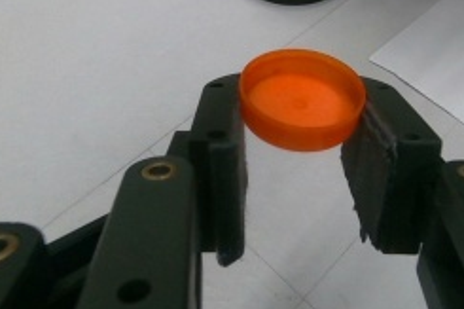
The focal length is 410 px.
### How broad is the small orange cap? Answer in centimetres. Return JSON.
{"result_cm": 3.1}

